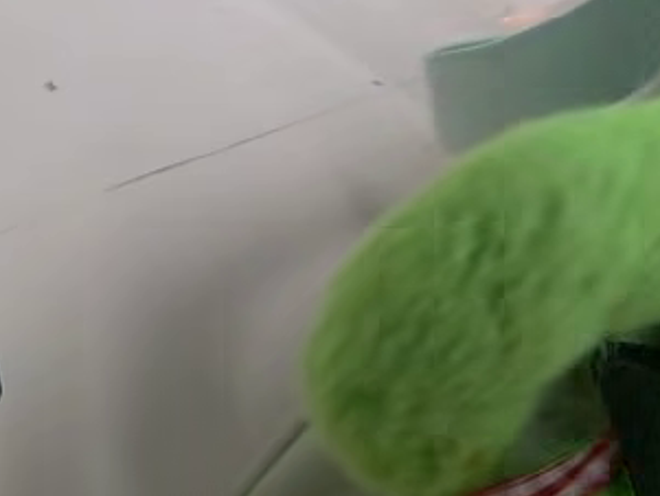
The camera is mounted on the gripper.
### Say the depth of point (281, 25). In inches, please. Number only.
16.4

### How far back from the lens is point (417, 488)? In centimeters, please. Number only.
9.7

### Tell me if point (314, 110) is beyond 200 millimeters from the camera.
Yes.

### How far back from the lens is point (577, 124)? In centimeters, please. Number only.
9.1

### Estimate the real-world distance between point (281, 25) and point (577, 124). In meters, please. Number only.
0.341

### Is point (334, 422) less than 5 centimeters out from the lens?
No.

